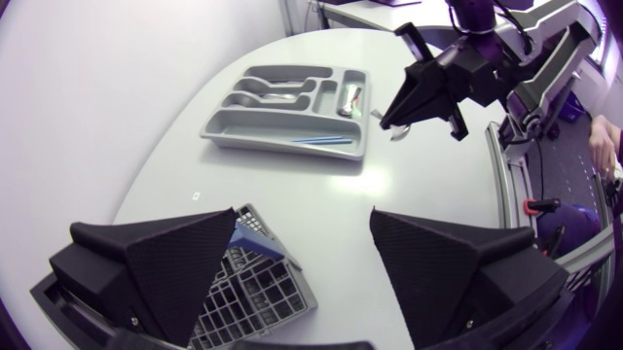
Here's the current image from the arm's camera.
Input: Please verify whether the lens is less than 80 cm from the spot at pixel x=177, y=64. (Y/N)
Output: Y.
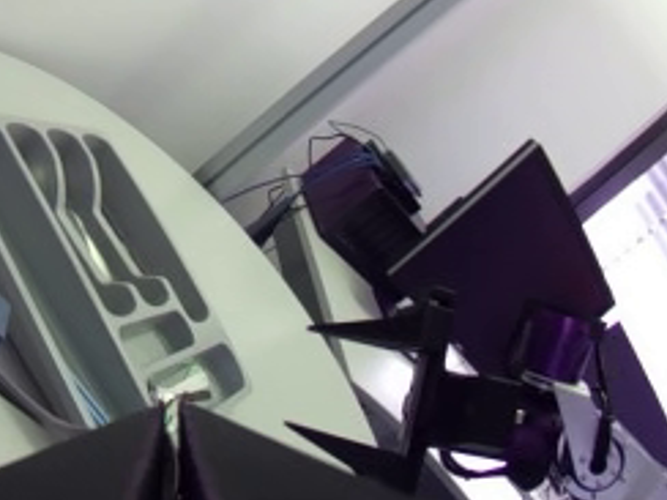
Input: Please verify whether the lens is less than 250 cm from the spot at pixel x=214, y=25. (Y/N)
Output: Y.
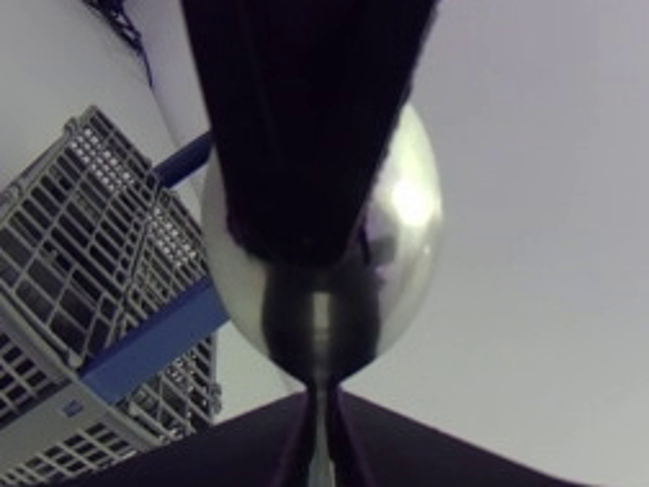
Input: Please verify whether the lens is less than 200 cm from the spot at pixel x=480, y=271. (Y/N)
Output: Y.
